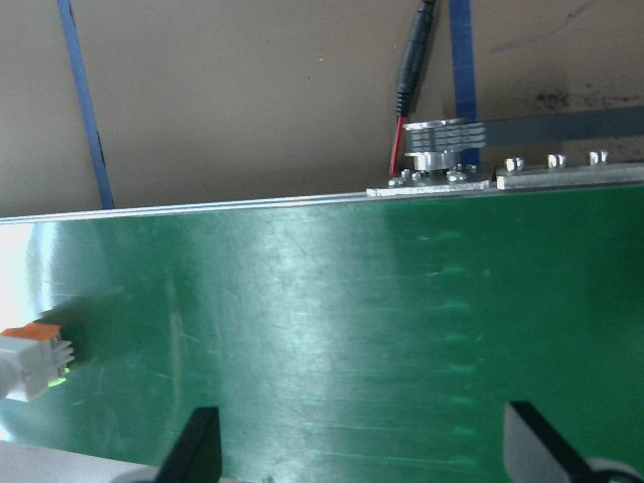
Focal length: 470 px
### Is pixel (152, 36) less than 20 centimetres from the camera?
no

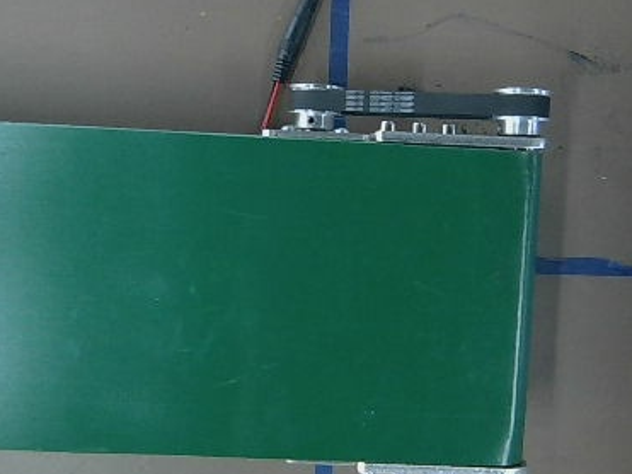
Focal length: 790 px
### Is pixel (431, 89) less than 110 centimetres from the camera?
yes

